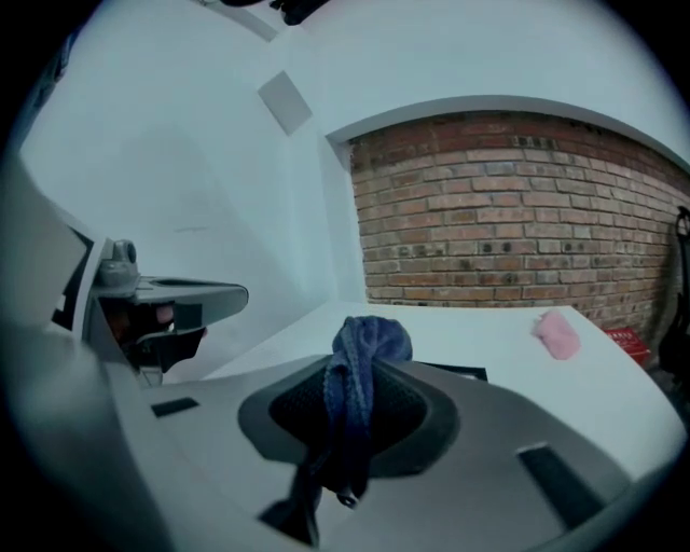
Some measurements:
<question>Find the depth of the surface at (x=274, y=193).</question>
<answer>51.5 cm</answer>
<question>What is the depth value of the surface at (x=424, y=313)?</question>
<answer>41.3 cm</answer>
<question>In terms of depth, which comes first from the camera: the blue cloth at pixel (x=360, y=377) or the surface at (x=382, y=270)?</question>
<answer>the blue cloth at pixel (x=360, y=377)</answer>
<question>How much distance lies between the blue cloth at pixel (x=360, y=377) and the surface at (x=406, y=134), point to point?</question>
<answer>80.5 cm</answer>
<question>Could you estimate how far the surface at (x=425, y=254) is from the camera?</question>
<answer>60.6 cm</answer>
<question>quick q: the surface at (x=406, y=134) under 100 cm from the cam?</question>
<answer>yes</answer>
